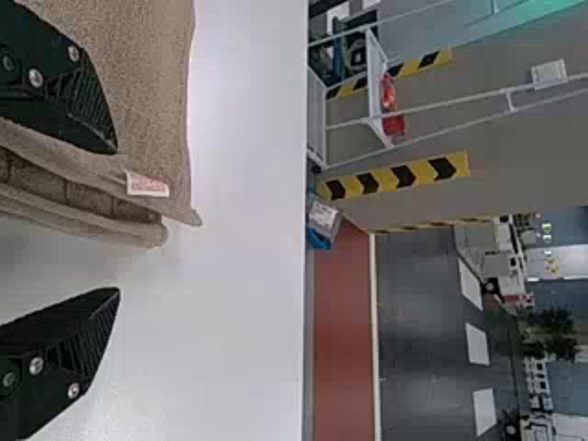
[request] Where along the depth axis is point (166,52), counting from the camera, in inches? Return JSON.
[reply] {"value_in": 10.3}
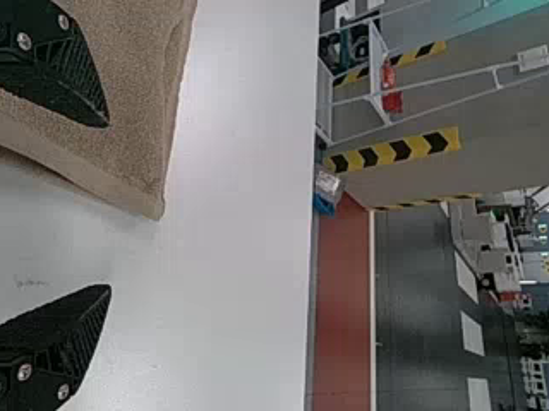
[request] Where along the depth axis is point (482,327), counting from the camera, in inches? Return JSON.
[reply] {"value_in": 291.9}
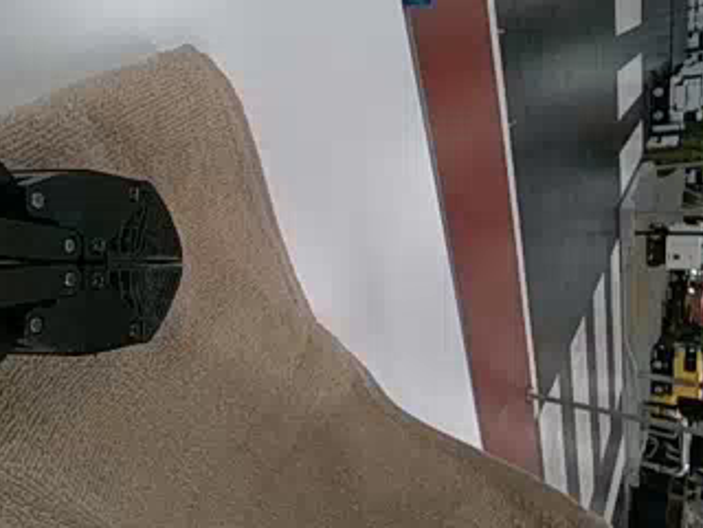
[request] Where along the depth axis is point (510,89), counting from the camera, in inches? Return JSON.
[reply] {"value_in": 111.6}
